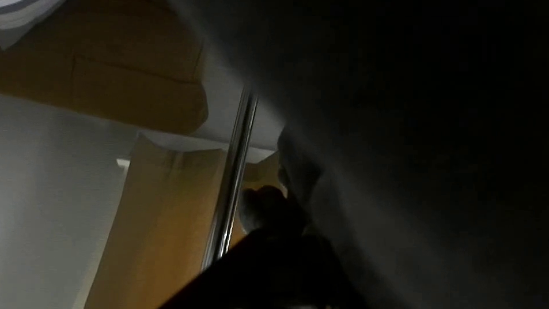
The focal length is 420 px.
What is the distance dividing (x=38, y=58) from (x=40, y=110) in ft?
2.013

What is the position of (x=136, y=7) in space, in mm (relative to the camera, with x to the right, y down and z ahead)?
(-432, -458, 1355)

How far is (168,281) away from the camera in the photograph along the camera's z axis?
1.265 metres

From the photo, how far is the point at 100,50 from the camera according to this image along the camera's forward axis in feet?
4.300

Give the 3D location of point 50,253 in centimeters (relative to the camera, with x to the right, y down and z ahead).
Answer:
(-80.8, 36.1, 154.2)

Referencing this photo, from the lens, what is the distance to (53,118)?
1.819m

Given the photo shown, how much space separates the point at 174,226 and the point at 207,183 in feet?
0.593

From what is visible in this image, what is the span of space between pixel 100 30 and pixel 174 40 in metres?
0.220

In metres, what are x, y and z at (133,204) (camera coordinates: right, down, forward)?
(-0.455, 0.162, 1.381)

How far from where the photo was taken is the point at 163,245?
1.326 metres

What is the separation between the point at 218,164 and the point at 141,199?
0.284 m

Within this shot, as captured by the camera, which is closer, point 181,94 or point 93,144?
point 181,94

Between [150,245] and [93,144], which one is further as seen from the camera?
[93,144]

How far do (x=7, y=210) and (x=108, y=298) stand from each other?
0.663 metres

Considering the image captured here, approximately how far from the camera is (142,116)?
142.8cm

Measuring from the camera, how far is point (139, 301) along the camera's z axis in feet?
4.041

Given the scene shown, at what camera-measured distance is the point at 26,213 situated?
5.258 feet

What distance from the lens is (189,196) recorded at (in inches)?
55.68

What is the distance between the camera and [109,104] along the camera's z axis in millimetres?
1391

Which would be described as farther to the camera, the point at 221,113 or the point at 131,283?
the point at 221,113

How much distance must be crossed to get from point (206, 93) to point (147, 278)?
67.7 centimetres
